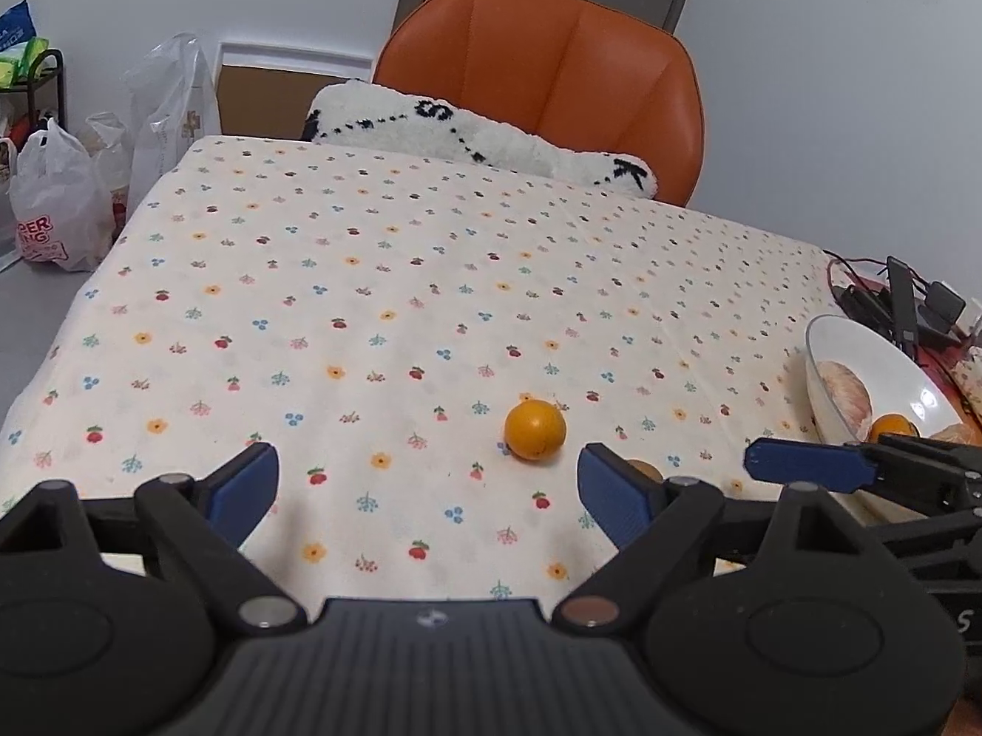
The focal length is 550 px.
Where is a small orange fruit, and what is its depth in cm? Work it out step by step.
Location: (533, 431)
Endpoints: (512, 452), (556, 408)
Size in pixels = √((556 - 512)² + (452 - 408)²) = 62 px
Actual size ≈ 2.5 cm
Depth = focal length · actual size / size in pixels = 550 · 2.5 / 62 = 22.2 cm
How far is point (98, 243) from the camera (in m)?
1.21
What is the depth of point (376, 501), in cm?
19.1
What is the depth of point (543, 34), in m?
0.72
